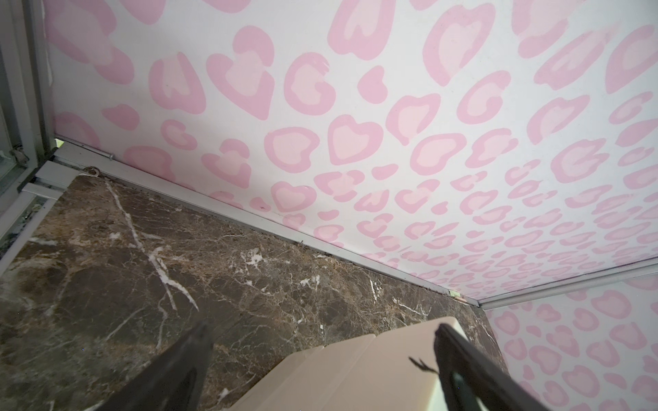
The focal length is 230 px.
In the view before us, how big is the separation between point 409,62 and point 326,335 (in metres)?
0.347

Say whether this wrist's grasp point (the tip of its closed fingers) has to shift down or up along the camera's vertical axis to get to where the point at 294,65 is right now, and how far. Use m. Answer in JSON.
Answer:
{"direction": "up", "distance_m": 0.174}

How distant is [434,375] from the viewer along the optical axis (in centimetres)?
14.5

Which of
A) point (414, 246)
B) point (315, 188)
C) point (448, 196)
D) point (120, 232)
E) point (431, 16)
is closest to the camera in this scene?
point (431, 16)

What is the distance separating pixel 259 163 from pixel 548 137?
0.385 meters

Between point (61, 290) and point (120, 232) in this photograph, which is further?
point (120, 232)

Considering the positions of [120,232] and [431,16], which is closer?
[431,16]

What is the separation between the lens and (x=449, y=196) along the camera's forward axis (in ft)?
1.268

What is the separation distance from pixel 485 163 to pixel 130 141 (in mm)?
467

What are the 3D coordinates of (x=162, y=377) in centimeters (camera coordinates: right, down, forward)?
(-4.6, 4.7, 6.7)

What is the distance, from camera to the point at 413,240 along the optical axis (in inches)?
19.39

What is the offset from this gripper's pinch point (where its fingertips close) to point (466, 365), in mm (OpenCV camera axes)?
(47, -1, -20)

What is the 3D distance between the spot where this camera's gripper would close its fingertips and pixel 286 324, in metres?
0.248

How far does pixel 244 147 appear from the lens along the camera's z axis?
284mm

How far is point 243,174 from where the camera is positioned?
1.040 ft

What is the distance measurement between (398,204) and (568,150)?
24.0 cm

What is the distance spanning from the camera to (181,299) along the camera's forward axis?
0.252 metres

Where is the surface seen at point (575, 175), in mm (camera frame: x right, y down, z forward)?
(405, -44, 366)

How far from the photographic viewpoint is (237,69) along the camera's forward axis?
0.217 m

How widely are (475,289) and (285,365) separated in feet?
2.454

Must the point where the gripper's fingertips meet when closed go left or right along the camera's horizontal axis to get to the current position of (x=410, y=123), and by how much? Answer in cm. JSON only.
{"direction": "right", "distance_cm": 10.6}

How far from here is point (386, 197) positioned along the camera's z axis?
0.375 m

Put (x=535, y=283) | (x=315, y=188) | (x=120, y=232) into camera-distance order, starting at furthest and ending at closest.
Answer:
(x=535, y=283) > (x=315, y=188) > (x=120, y=232)

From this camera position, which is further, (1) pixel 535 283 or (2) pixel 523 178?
(1) pixel 535 283

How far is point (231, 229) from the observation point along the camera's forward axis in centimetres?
32.7

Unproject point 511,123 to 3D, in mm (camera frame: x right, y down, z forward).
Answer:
(236, -95, 285)

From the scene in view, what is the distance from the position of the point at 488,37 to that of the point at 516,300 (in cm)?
89.7
